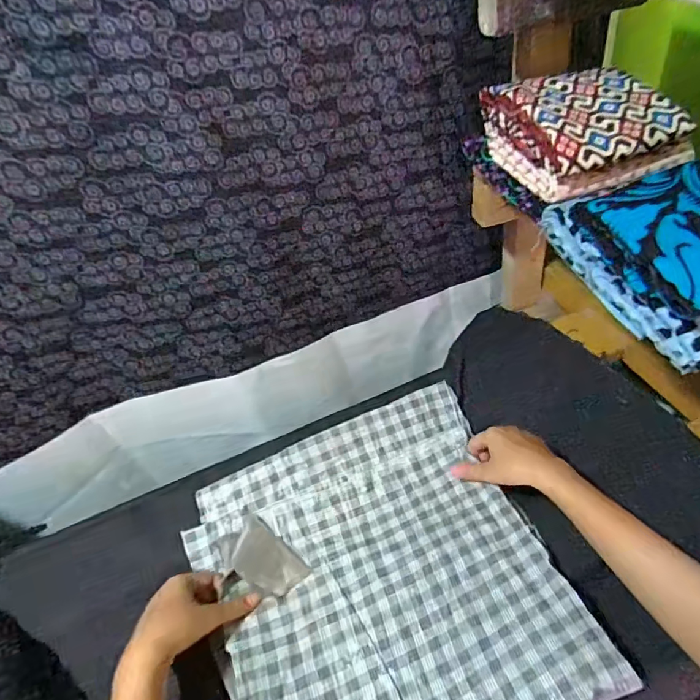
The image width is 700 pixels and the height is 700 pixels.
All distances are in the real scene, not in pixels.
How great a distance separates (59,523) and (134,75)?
62.4 centimetres

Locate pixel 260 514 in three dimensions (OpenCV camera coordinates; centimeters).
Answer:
(-9.2, 18.4, 54.9)

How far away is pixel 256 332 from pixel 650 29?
0.736 m

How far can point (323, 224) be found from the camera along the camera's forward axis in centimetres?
67.8

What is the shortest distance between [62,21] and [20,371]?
40.3cm

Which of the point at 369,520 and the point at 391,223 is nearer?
the point at 369,520

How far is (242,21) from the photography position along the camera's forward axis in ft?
1.705

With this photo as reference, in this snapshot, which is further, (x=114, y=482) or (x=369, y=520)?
(x=114, y=482)

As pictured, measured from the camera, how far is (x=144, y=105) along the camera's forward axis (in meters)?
0.534

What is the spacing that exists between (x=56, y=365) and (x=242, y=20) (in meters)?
0.471

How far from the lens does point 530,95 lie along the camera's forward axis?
48.4 cm

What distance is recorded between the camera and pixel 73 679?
502mm

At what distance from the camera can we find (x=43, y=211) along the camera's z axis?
1.906 ft

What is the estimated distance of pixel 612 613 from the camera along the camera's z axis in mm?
413

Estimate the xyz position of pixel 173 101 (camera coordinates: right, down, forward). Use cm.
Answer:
(-16.6, -24.5, 53.9)

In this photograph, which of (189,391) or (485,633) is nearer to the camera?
(485,633)

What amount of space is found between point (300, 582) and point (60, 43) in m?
0.542

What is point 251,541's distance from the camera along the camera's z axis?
53.2 cm

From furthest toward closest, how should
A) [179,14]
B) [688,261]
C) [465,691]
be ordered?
1. [179,14]
2. [465,691]
3. [688,261]

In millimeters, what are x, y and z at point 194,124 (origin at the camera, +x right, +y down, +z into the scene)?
(-153, -232, 556)

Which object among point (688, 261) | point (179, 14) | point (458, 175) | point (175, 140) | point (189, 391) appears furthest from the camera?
point (189, 391)

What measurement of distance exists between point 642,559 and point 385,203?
21.14 inches

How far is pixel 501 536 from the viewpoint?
0.468 metres
